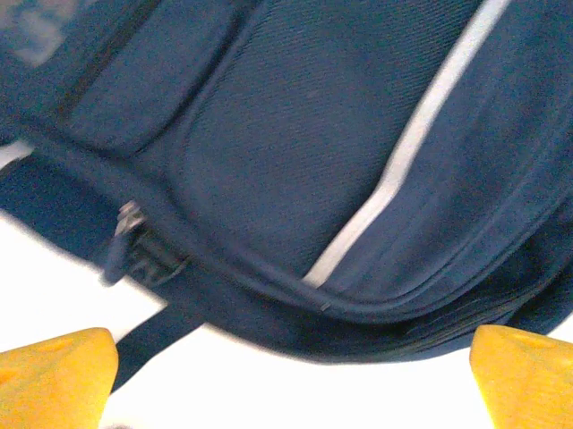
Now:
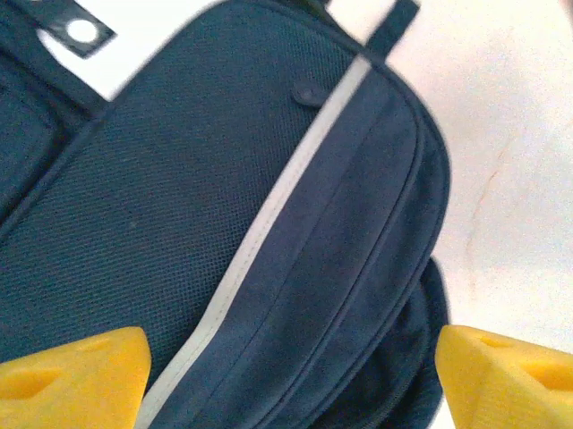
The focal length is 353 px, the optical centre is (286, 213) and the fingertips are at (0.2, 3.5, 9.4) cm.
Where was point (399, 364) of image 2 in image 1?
[555, 250]
